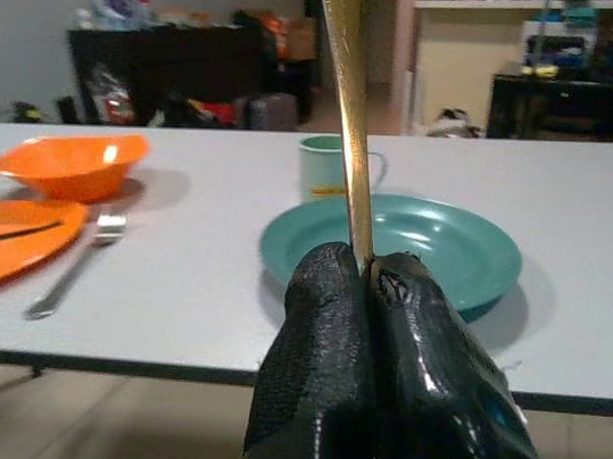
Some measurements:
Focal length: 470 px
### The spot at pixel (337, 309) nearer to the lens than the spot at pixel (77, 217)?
Yep

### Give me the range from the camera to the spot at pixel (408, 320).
Estimated at 0.067 meters.

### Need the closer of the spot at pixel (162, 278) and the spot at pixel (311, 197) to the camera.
The spot at pixel (162, 278) is nearer.

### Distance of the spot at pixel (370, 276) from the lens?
Depth: 0.086 meters.

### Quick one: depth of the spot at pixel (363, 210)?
Roughly 0.093 meters from the viewpoint.

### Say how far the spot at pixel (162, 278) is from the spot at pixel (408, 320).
Looks like 0.372 meters.

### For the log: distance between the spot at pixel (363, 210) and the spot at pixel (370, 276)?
Around 0.015 meters.

